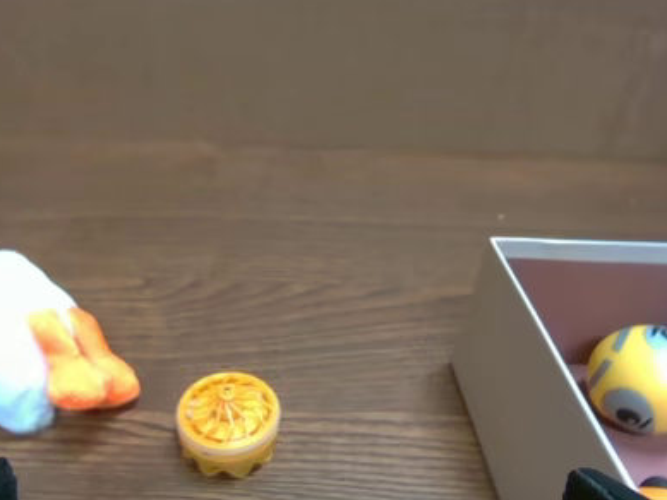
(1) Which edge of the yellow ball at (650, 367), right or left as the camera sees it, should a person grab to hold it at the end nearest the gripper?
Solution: left
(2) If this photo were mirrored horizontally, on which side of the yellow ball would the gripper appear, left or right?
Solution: right
